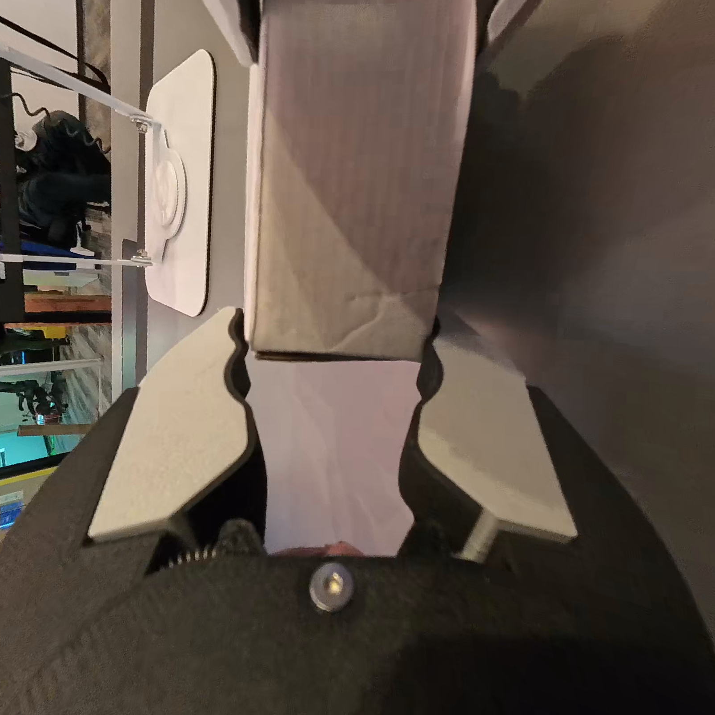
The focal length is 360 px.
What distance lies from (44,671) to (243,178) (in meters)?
0.28

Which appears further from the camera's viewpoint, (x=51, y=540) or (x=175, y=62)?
(x=175, y=62)

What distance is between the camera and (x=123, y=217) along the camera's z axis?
47.1cm

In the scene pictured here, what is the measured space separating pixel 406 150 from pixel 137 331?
1.628ft

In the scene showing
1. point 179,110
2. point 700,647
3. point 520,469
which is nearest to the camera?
point 700,647

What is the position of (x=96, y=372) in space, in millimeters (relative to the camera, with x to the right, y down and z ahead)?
(-2938, 143, 3831)

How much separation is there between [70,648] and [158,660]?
1.1cm

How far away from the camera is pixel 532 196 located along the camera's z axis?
0.429 feet

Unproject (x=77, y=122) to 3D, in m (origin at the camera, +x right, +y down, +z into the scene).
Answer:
(-1.277, -1.076, 1.478)

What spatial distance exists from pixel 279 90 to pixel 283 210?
0.088 feet

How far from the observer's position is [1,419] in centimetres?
440.3

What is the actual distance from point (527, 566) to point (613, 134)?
128mm

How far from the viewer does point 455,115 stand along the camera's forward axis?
0.09 meters

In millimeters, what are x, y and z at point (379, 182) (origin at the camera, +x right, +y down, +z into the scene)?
(5, -44, 87)

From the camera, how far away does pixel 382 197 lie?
0.09m

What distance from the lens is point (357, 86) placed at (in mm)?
81

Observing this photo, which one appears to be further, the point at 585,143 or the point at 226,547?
the point at 585,143

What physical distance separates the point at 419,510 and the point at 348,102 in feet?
0.31

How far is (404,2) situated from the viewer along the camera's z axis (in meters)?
0.08

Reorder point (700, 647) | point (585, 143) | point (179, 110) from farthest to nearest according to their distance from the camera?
point (179, 110) → point (585, 143) → point (700, 647)

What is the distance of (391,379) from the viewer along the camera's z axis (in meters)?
0.18

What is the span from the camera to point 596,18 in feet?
0.37
